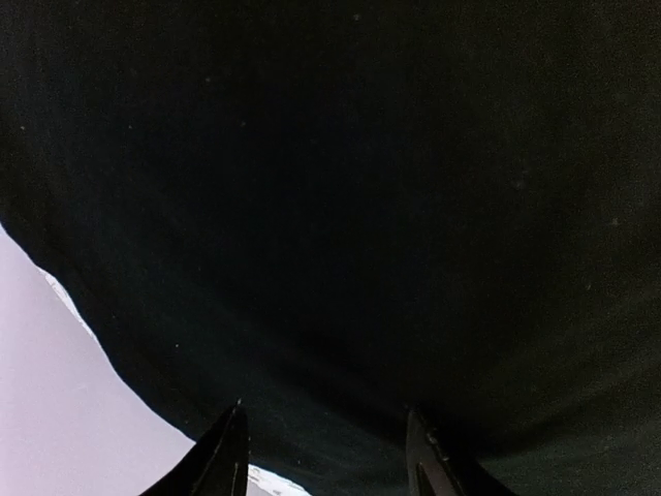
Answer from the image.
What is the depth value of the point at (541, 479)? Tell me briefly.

Close to 8.5 cm.

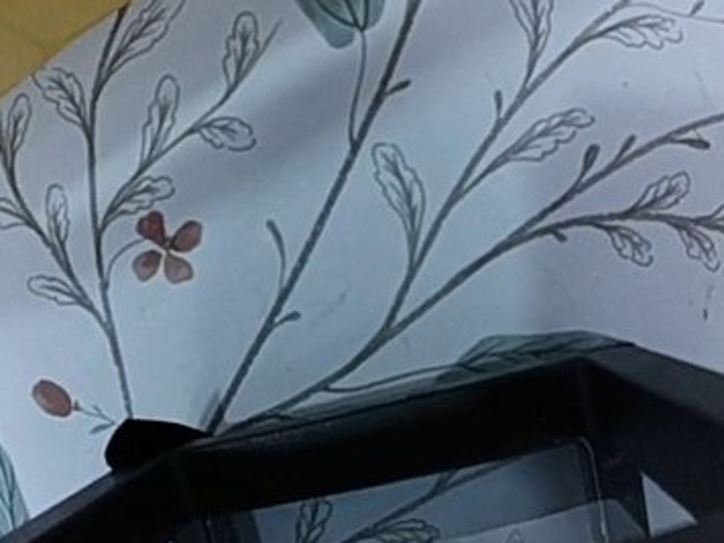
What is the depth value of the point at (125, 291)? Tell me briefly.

Close to 10.7 cm.

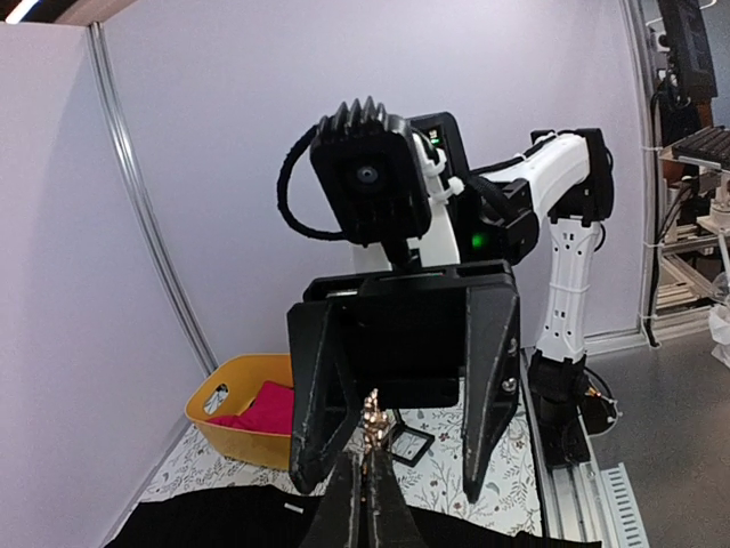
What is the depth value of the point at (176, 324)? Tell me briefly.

Close to 84.7 cm.

